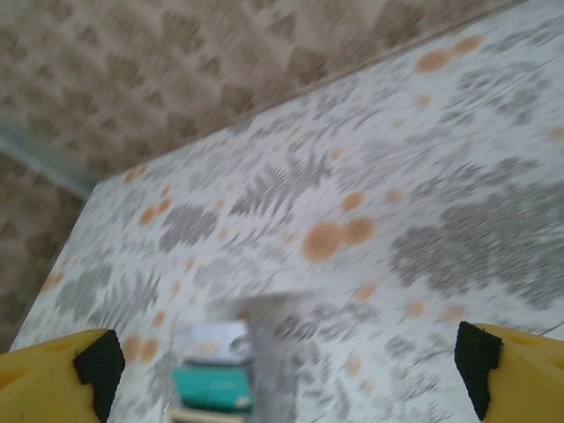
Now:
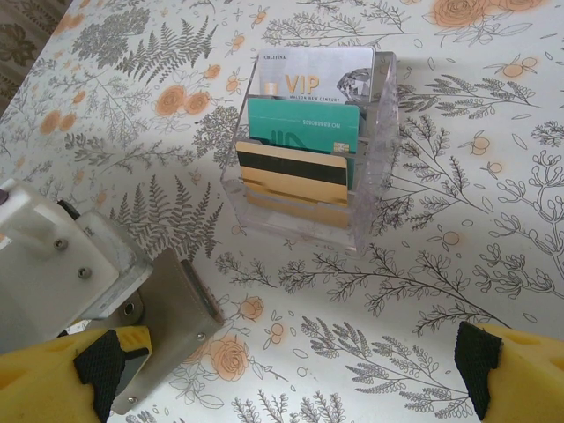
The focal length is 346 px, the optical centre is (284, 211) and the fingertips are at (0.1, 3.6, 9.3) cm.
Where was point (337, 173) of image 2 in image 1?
out of view
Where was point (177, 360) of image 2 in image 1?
out of view
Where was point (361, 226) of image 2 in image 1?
out of view
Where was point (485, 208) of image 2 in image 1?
out of view
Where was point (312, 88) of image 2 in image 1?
[215, 351]
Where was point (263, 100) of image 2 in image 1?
[184, 367]
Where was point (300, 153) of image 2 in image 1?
[212, 414]
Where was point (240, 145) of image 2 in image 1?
[173, 414]
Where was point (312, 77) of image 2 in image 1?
[213, 343]
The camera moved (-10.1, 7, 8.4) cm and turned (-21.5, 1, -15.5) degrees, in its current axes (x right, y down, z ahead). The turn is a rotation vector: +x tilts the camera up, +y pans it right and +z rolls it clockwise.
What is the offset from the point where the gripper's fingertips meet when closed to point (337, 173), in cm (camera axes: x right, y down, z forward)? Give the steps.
In image 1: out of view, so can't triangulate
Depth by eye: about 21.8 cm
Right of the camera = (x - centre x) * depth / focal length = (337 - 284) * 21.8 / 346 = 3.3 cm
Down from the camera = (y - centre y) * depth / focal length = (173 - 211) * 21.8 / 346 = -2.4 cm
From the fingertips = (right, down, depth) - fingertips = (3.3, -2.4, 21.8) - (0.1, 3.6, 9.3) = (3.2, -6.0, 12.5) cm
Between the fingers? no
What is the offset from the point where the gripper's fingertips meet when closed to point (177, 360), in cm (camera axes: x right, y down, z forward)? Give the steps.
In image 1: out of view, so can't triangulate
Depth by eye: about 24.7 cm
Right of the camera: about -7.7 cm
Down from the camera: about 10.8 cm
From the fingertips = (right, down, depth) - fingertips = (-7.7, 10.8, 24.7) - (0.1, 3.6, 9.3) = (-7.8, 7.2, 15.4) cm
Between the fingers? no
